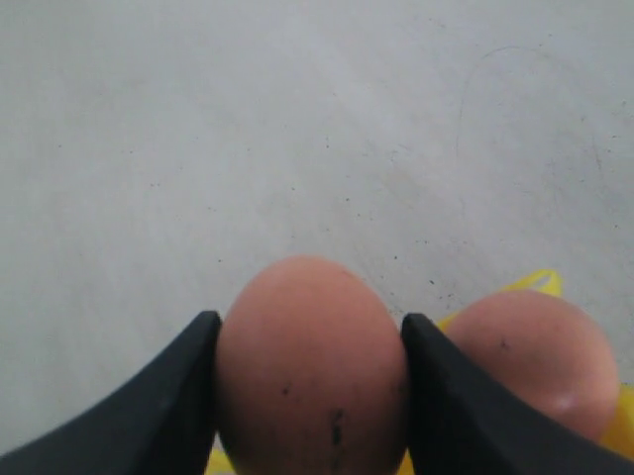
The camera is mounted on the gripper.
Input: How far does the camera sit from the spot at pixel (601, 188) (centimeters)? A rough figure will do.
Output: 21cm.
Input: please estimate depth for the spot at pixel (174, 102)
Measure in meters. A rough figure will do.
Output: 0.30m.
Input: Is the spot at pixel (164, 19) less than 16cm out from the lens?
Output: No.
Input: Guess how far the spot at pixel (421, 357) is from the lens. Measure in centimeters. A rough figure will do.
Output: 10cm.
